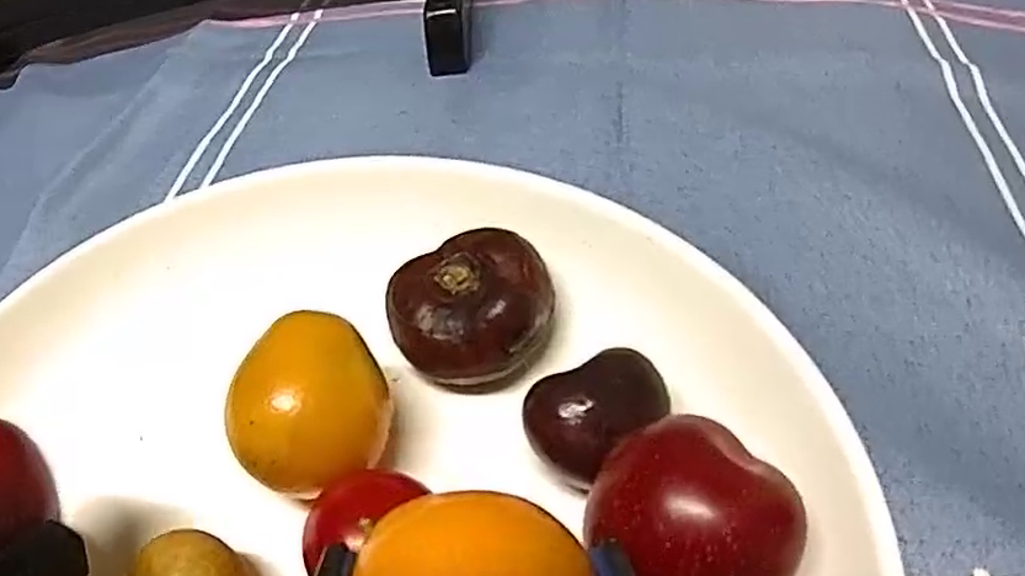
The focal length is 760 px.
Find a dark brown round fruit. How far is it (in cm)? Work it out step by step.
Location: (471, 305)
Endpoints: (400, 350), (549, 275)
Apparent span = √((549 - 400)² + (350 - 275)²) = 167 px
Real span ≈ 4.0 cm
Depth = focal length · real span / apparent span = 760 · 4.0 / 167 = 18.2 cm
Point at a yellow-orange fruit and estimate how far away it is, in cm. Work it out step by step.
Location: (308, 401)
Endpoints: (228, 442), (378, 365)
Apparent span = √((378 - 228)² + (442 - 365)²) = 169 px
Real span ≈ 3.8 cm
Depth = focal length · real span / apparent span = 760 · 3.8 / 169 = 17.1 cm
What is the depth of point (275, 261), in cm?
21.2
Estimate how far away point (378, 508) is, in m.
0.142
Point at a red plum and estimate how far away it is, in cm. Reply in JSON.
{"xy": [695, 524], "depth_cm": 12.1}
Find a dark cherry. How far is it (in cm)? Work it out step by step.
Location: (594, 416)
Endpoints: (539, 455), (646, 357)
Apparent span = √((646 - 539)² + (455 - 357)²) = 145 px
Real span ≈ 3.1 cm
Depth = focal length · real span / apparent span = 760 · 3.1 / 145 = 16.2 cm
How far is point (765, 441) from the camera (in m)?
0.151
